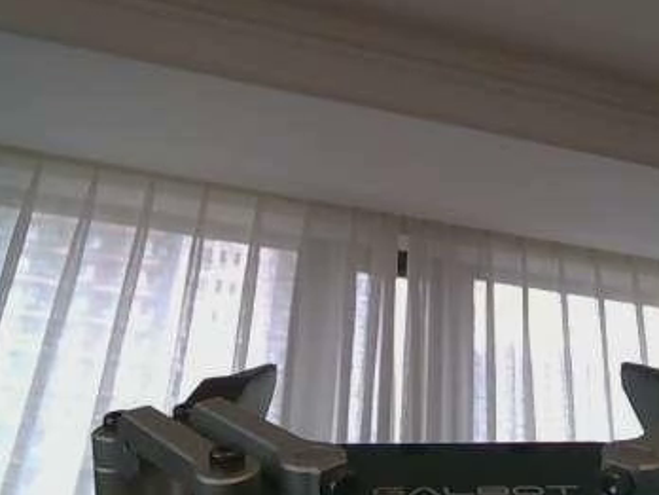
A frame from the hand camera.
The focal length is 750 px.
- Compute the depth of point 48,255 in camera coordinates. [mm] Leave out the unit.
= 2555
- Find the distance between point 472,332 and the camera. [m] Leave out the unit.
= 2.816
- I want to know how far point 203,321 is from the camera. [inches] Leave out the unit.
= 101.8
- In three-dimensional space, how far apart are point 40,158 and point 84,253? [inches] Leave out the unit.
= 14.8
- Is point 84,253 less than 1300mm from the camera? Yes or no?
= no
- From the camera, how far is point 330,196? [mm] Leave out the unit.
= 2606
